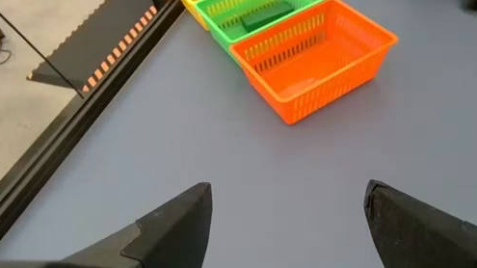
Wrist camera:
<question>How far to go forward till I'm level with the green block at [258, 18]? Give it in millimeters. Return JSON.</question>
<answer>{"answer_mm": 387}</answer>
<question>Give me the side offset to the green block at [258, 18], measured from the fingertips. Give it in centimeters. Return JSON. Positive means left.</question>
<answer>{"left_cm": 1.3}</answer>
